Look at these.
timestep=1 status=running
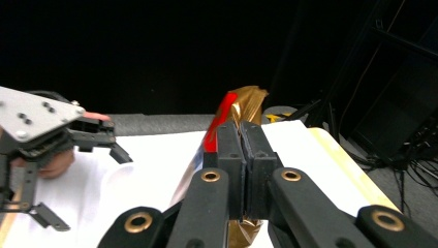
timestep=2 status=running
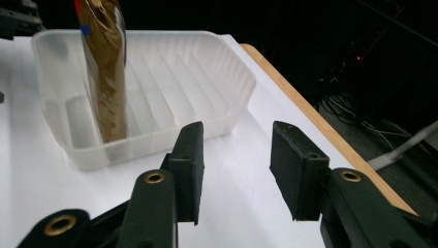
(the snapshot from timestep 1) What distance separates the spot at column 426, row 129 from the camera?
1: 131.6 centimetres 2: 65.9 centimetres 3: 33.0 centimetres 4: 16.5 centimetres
1
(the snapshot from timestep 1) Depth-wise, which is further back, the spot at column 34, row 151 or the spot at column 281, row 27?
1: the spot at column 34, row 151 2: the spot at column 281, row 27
2
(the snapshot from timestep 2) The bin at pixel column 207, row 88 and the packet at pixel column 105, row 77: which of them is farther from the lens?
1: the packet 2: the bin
2
